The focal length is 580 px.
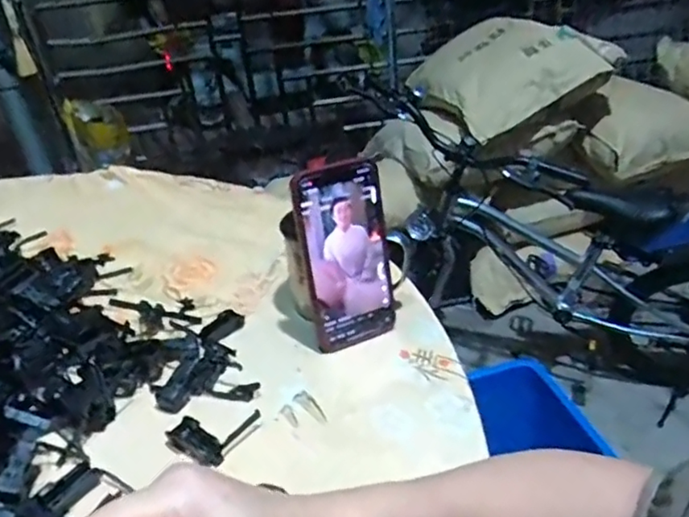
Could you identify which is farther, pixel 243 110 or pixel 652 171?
pixel 243 110

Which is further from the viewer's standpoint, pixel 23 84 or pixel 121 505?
pixel 23 84

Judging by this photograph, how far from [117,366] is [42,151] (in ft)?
7.72

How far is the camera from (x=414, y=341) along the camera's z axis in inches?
20.61

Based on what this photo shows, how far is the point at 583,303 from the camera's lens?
155.6 cm

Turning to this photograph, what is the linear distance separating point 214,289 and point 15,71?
222.1 centimetres

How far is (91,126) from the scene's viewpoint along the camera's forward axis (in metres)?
2.47

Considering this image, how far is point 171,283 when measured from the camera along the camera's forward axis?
2.111 ft

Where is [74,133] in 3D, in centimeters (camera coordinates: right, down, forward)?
(-115.1, -53.4, 249.4)

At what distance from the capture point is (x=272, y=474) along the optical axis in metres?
0.40

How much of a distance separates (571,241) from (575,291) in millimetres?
468

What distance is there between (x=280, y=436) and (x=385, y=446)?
78 millimetres

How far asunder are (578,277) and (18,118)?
2.27m

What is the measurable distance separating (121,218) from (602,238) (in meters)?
1.10

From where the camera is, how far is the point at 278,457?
416 millimetres

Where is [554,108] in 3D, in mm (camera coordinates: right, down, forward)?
(622, -446, 1727)

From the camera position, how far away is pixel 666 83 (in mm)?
2062

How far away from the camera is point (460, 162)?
1299 millimetres

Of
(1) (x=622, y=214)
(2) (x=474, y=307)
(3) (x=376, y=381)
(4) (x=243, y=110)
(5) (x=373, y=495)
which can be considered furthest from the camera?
(4) (x=243, y=110)

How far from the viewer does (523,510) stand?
0.31 meters

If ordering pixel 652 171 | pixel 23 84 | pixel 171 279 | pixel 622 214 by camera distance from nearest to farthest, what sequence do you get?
pixel 171 279
pixel 622 214
pixel 652 171
pixel 23 84

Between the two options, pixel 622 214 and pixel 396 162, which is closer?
pixel 622 214

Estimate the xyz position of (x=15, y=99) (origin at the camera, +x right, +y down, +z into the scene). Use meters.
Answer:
(-1.346, -0.651, 2.397)
